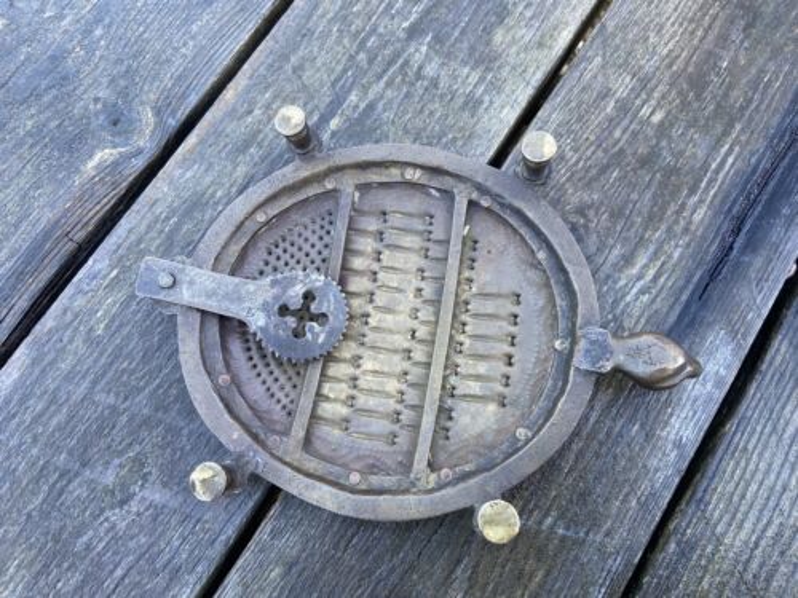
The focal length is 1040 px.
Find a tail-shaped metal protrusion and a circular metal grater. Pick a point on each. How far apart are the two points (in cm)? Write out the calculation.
Tail-shaped metal protrusion: pixel (636, 358), depth ≈ 48.3 cm
Circular metal grater: pixel (398, 329), depth ≈ 51.5 cm
Offset in the image plane ≈ 11.1 cm
Depth offset = 51.5 - 48.3 = 3.2 cm
Distance = √(offset in the image plane² + depth offset²) = √(11.1² + 3.2²) = 11.6 cm
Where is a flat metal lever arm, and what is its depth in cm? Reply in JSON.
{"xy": [201, 289], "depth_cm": 49.9}
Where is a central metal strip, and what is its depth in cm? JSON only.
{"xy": [441, 340], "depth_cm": 50.7}
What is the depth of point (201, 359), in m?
0.503
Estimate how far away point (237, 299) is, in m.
0.498
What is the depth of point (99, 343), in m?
0.535
